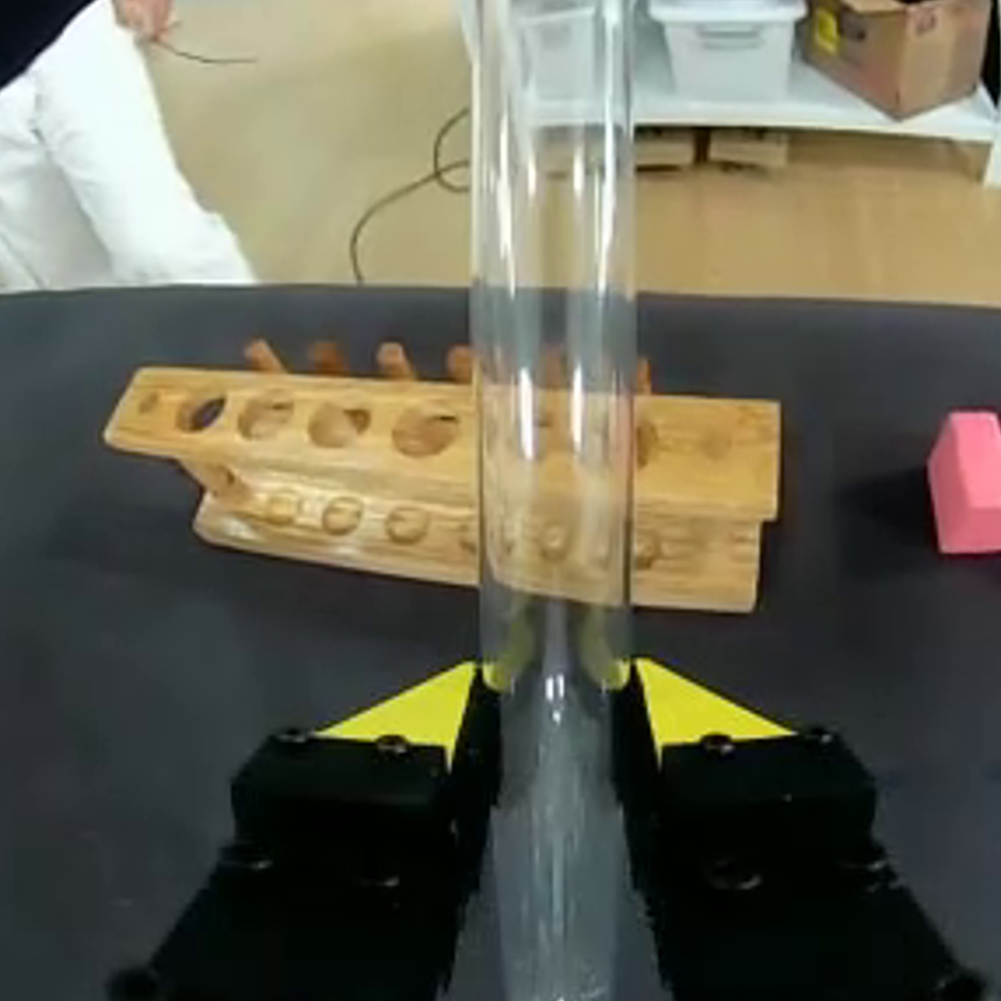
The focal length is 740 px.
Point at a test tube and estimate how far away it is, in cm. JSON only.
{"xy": [558, 313], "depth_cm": 9.5}
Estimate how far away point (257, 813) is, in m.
0.066
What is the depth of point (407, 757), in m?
0.076
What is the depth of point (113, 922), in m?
0.201
